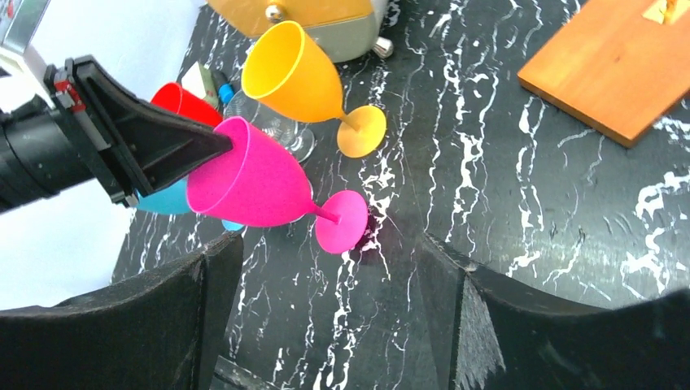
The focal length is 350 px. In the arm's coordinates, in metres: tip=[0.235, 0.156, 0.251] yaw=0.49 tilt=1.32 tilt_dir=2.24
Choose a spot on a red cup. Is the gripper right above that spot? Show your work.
Red cup: at (188, 106)
Where the gripper would land: (478, 295)
Gap right in the picture ≈ -0.267 m
Gap up in the picture ≈ 0.228 m
Picture right, in the arm's axes = (cos(yaw), sin(yaw)) = (cos(0.49), sin(0.49)) = (0.882, 0.471)
Picture up, in the arm's axes = (-sin(yaw), cos(yaw)) = (-0.471, 0.882)
Move = gap right · picture right + gap up · picture up = -0.267 · (0.882, 0.471) + 0.228 · (-0.471, 0.882) = (-0.343, 0.075) m
New position = tip + move = (0.235, 0.156) + (-0.343, 0.075) = (-0.108, 0.231) m
Distance to move = √((-0.343)² + 0.075²) = 0.351 m
Lined up (within 0.02 m)? 0.351 ≥ 0.02, so no
